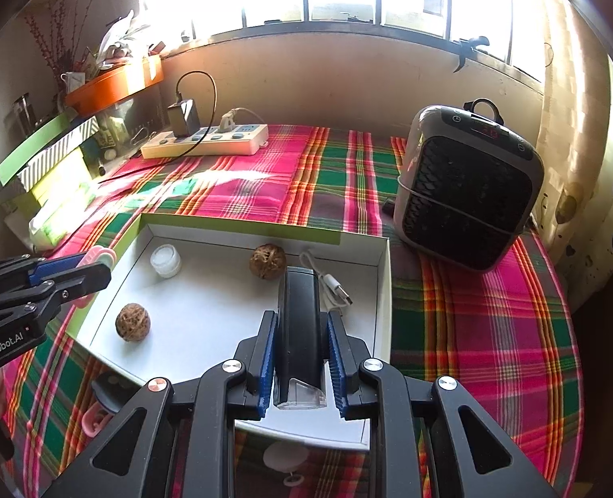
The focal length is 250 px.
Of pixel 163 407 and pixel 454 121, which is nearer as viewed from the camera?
pixel 163 407

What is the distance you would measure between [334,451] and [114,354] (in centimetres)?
18.6

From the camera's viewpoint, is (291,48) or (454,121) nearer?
(454,121)

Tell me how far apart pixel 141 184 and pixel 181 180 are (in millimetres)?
88

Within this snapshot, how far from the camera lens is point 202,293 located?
0.192 m

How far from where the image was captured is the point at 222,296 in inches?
7.48

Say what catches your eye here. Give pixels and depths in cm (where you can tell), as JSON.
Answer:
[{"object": "white cable", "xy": [327, 282]}, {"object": "plaid worktop", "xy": [481, 328], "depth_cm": 16.5}, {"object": "small jar", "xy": [165, 260], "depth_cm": 19.4}]

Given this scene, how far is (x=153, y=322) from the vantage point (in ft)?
0.561

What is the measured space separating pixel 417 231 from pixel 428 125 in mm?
91

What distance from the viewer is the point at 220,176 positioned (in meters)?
0.311

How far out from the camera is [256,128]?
0.373 meters

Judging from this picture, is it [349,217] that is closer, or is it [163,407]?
[163,407]

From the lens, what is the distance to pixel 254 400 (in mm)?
63

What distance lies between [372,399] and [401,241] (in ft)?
0.611

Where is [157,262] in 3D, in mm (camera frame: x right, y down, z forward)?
(-133, 11, 193)

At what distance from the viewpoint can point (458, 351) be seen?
0.154 meters

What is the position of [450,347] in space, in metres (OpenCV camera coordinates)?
(0.113, 0.075, 0.157)

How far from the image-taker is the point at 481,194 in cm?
14.6
